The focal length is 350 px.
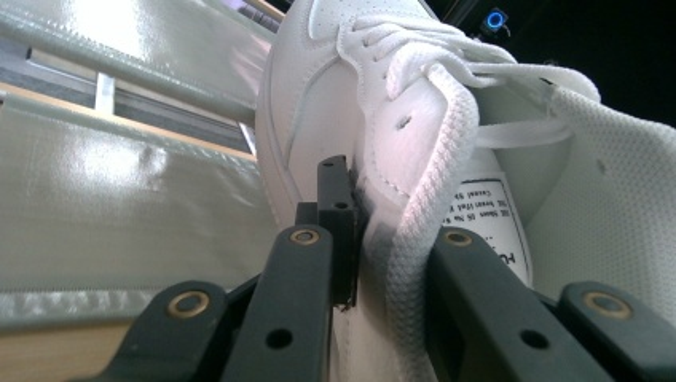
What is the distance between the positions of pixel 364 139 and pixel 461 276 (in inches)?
1.93

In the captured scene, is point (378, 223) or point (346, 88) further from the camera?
point (346, 88)

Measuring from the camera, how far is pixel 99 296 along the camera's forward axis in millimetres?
264

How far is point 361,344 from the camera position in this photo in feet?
0.29

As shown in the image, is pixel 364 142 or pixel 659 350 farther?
pixel 364 142

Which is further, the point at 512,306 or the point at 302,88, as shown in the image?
the point at 302,88

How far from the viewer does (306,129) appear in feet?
0.42

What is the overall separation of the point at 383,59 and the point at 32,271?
29.6cm

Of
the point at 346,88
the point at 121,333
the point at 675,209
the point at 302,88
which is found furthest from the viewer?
the point at 121,333

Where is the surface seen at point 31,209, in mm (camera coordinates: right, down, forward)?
(-254, 15, 284)

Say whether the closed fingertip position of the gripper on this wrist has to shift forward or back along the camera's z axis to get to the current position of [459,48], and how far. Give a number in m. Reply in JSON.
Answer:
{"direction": "forward", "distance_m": 0.019}

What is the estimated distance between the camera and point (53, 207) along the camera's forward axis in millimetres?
297

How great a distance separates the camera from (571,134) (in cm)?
9.6

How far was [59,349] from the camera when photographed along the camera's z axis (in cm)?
22.7

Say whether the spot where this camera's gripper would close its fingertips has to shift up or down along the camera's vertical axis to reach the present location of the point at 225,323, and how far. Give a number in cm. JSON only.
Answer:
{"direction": "down", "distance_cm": 2.1}

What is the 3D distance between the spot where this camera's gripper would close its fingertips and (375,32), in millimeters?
55

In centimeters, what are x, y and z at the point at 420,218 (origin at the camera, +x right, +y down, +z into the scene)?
(1.8, 0.6, 7.5)

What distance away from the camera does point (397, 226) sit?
78 millimetres

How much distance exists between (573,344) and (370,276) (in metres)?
0.04

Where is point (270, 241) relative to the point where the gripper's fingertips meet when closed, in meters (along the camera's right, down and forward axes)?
(-0.096, 0.061, 0.327)

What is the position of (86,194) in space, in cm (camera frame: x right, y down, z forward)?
(-23.9, 0.4, 32.6)

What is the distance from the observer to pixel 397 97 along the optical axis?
0.09 m

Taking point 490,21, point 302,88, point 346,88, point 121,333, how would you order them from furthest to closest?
point 490,21
point 121,333
point 302,88
point 346,88

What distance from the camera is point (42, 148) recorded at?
33.5 centimetres

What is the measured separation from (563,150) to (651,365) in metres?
0.07

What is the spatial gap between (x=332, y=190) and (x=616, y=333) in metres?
0.06

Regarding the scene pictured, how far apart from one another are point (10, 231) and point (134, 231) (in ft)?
0.29
